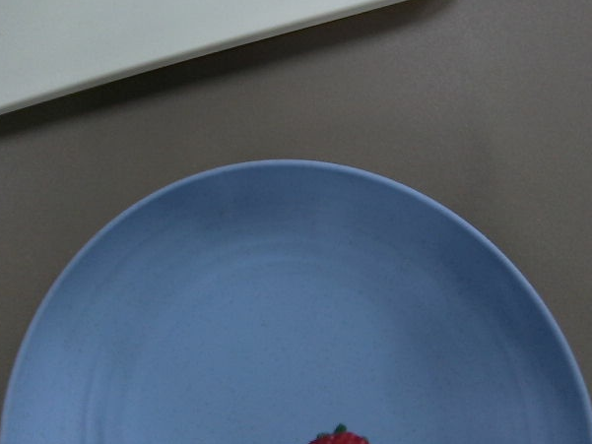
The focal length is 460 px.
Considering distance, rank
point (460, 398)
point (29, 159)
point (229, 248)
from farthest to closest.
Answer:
1. point (29, 159)
2. point (229, 248)
3. point (460, 398)

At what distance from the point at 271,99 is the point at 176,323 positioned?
0.11m

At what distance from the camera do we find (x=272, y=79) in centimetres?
21.3

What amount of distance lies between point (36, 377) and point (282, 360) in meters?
0.11

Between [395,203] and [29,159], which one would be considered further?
[29,159]

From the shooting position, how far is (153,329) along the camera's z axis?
0.21 meters

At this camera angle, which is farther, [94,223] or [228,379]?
[94,223]

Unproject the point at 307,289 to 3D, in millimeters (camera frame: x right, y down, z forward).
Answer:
(5, 30, 198)

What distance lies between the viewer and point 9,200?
0.750ft

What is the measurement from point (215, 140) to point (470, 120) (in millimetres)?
115

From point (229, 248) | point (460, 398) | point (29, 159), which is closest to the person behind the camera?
point (460, 398)

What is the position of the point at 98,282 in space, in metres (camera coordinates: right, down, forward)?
(-0.088, 0.027, 0.203)

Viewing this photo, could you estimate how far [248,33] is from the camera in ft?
0.70

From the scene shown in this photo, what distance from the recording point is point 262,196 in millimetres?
196

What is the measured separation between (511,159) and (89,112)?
20.0 cm

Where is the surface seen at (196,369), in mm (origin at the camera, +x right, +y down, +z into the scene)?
(-44, 65, 202)

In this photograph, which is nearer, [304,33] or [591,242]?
[591,242]

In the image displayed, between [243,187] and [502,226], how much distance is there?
0.11 metres

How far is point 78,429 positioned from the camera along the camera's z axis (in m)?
0.20

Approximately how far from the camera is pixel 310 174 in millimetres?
189

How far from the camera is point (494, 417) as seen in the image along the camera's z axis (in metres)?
0.18

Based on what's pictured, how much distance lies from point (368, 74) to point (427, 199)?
0.07 meters

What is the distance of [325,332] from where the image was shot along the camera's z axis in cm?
19.4
